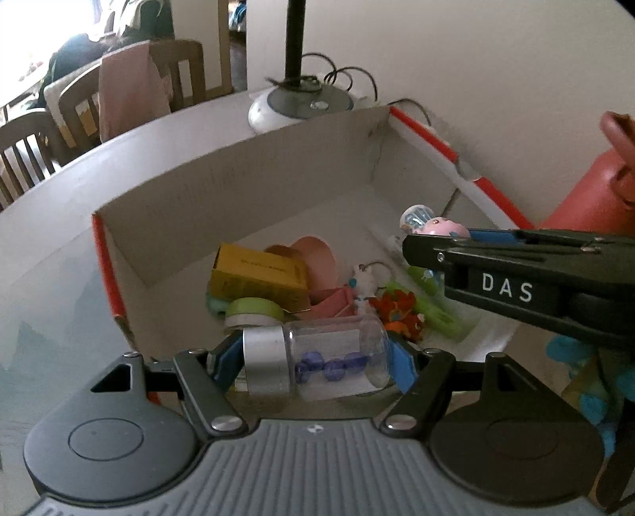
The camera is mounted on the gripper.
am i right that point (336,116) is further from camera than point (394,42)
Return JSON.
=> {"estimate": false}
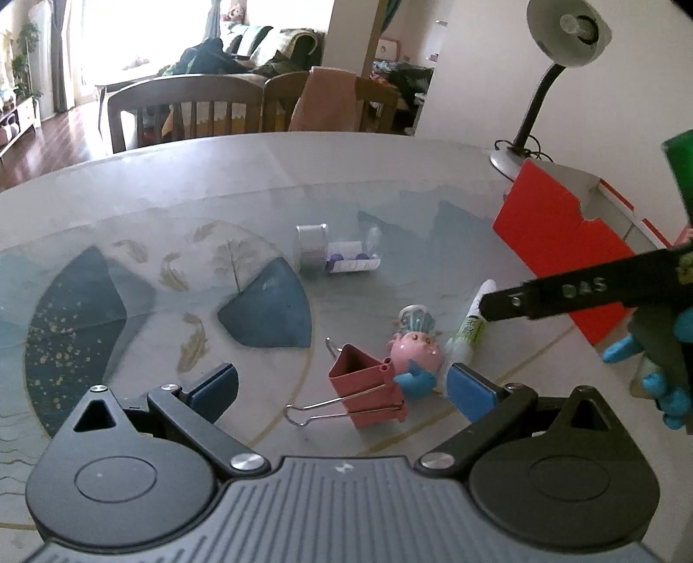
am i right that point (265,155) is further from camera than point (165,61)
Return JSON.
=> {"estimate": false}
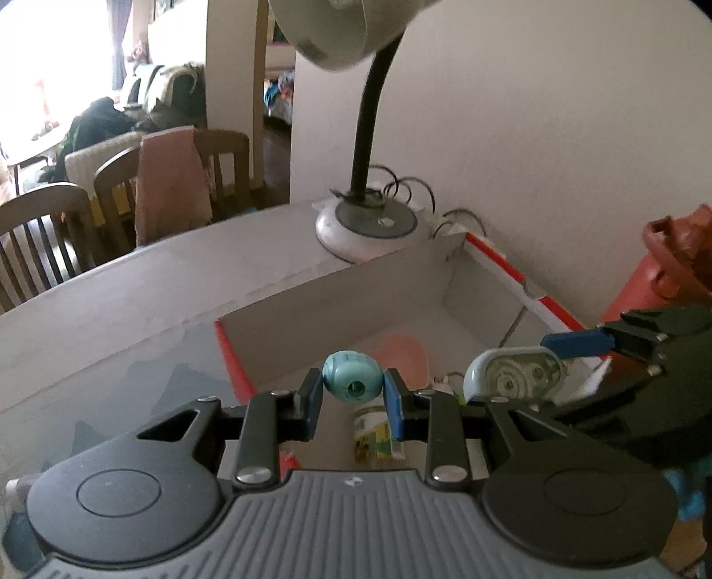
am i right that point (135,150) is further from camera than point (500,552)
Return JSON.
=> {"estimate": true}
